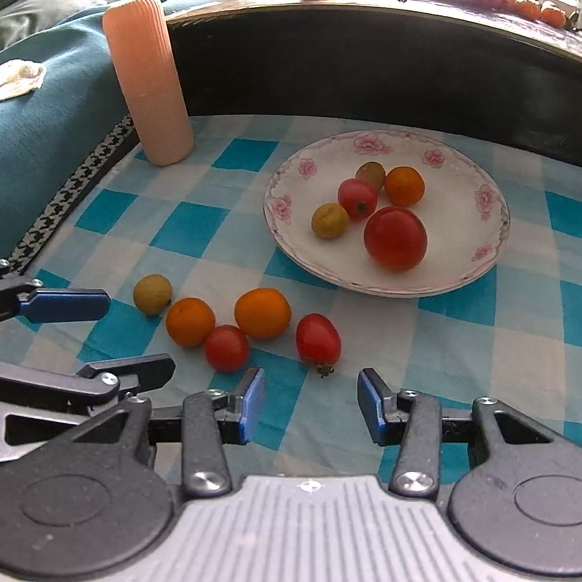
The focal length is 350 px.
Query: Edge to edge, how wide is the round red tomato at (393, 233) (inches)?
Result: 1.7 in.
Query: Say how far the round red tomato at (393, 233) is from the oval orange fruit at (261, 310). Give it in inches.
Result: 3.7 in.
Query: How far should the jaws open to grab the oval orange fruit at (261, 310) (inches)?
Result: 1.3 in.
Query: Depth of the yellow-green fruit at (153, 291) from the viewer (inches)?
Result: 9.0 in.
